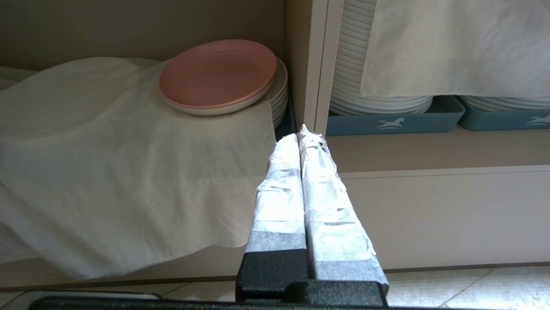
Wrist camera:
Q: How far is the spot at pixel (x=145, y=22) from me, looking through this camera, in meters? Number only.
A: 0.556
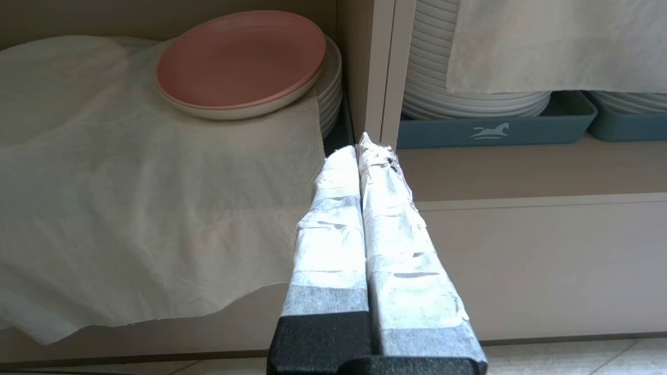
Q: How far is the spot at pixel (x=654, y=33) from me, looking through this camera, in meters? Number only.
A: 0.375
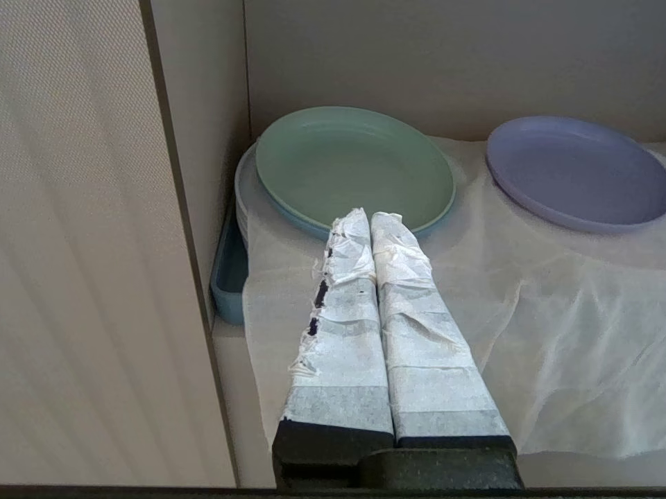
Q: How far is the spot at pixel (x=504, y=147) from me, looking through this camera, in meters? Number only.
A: 0.507
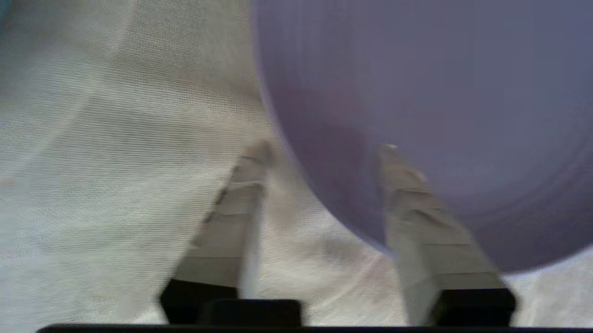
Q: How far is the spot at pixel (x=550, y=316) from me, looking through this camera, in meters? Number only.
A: 0.165
